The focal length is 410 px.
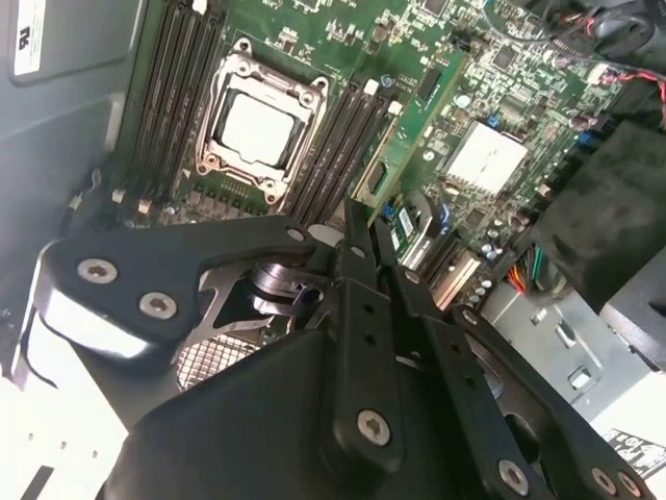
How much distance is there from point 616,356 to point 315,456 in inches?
9.53

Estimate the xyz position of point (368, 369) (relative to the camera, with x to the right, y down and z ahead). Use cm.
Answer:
(0.7, 2.3, 7.7)

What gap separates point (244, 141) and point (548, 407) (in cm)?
25.5

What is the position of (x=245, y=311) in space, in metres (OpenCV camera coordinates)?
(-0.023, 0.017, 0.109)

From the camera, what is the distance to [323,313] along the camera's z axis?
0.338 ft

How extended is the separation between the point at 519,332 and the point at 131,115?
33.1 centimetres

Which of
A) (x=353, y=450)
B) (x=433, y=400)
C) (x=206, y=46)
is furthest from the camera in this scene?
(x=206, y=46)

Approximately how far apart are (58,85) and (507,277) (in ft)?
1.064

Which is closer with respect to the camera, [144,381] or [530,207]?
[144,381]

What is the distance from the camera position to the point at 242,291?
4.40 inches

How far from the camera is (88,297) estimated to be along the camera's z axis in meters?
0.069

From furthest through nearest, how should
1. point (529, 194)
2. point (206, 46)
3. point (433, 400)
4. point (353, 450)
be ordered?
1. point (529, 194)
2. point (206, 46)
3. point (433, 400)
4. point (353, 450)

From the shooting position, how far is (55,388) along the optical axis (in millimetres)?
77

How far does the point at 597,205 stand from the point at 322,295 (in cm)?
22.3

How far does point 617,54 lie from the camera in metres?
0.268

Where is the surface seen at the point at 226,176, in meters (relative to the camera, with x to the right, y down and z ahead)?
(-0.080, -0.054, 0.315)

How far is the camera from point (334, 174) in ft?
1.023

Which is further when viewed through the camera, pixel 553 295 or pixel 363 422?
pixel 553 295

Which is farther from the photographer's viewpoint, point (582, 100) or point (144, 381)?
point (582, 100)

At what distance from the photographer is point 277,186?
0.316 meters

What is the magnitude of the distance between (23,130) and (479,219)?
0.300 m

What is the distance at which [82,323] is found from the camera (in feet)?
0.225

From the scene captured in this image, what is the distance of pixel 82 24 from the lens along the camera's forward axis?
202 millimetres
